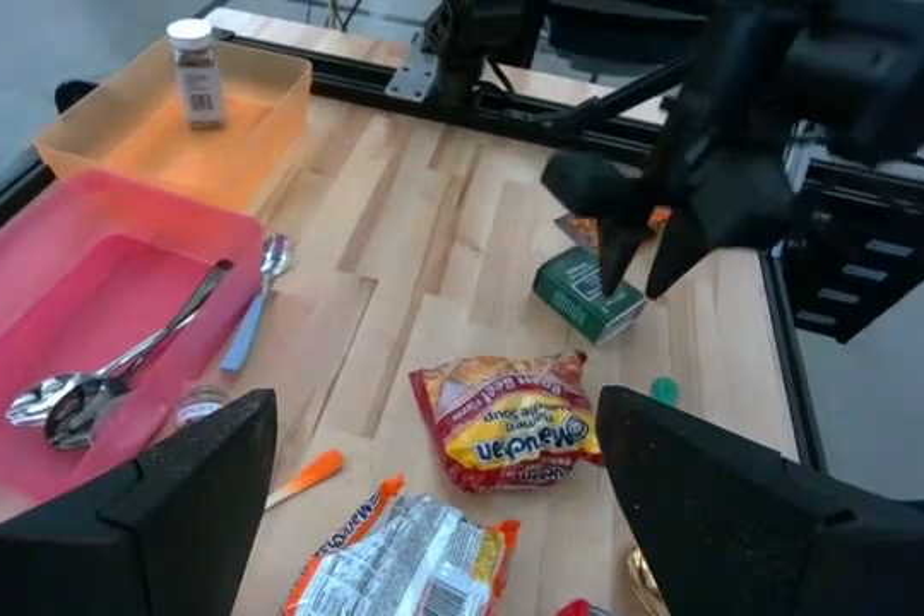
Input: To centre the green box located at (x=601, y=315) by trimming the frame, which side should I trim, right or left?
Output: left
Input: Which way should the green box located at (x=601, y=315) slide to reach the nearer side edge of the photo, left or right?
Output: right
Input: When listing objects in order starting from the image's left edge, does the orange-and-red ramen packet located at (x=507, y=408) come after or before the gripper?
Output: after
